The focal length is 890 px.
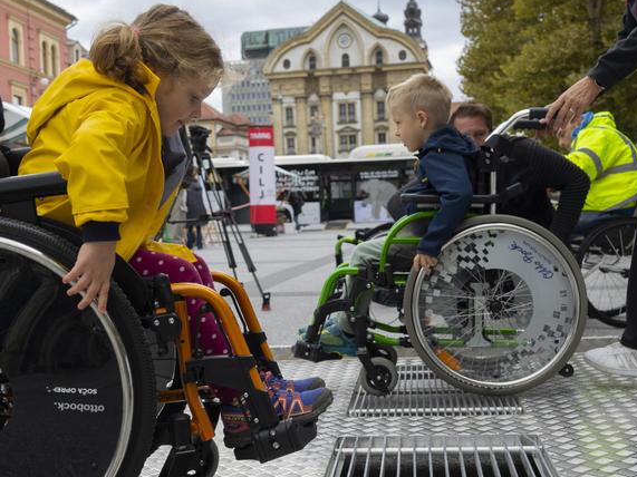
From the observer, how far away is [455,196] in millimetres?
3323

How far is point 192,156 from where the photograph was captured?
639 centimetres

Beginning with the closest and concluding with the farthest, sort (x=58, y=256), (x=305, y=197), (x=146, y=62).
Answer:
(x=58, y=256) < (x=146, y=62) < (x=305, y=197)

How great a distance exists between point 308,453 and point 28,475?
38.9 inches

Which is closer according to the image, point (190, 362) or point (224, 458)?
point (190, 362)

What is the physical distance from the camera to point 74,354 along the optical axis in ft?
5.79

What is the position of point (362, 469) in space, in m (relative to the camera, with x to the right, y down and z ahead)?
(0.12, 0.66, 2.57)

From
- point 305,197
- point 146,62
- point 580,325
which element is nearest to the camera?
point 146,62

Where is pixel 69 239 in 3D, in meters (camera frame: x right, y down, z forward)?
(-0.53, 0.00, 1.87)

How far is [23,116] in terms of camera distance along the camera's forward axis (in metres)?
9.34

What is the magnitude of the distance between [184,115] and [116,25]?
0.95 ft

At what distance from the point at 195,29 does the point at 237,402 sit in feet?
3.05

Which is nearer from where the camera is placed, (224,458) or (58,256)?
(58,256)

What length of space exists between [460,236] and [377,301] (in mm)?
641

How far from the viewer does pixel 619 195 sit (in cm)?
534

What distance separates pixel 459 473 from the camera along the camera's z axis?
2.54 metres

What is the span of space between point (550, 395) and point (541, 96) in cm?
1965

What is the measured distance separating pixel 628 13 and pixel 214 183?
13.6ft

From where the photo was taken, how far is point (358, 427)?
2.90m

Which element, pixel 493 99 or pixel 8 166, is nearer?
pixel 8 166

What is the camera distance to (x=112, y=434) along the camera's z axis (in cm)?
177

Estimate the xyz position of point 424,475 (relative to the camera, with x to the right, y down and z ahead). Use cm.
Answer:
(29, 65, 251)

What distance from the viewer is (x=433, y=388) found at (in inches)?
142
